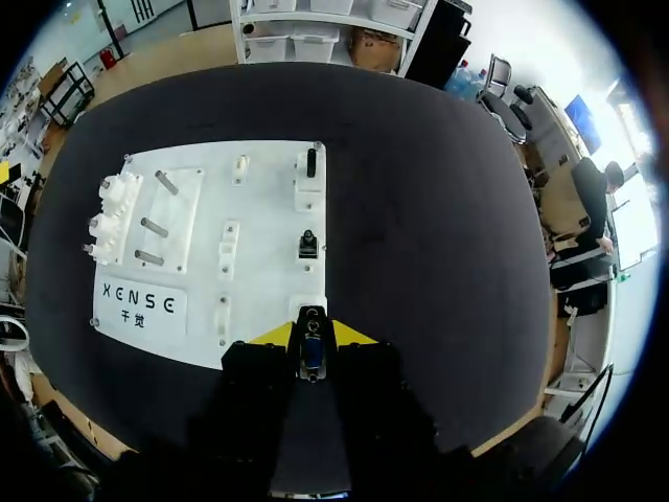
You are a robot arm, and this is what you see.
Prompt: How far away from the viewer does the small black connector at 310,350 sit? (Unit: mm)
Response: 109 mm

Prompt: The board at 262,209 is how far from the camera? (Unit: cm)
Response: 21.7 cm

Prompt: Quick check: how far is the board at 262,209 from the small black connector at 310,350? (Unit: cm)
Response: 15.2 cm

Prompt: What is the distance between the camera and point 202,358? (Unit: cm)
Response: 17.2 cm

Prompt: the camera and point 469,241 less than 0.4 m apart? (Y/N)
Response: Y

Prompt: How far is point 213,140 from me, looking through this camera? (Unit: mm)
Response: 242 mm

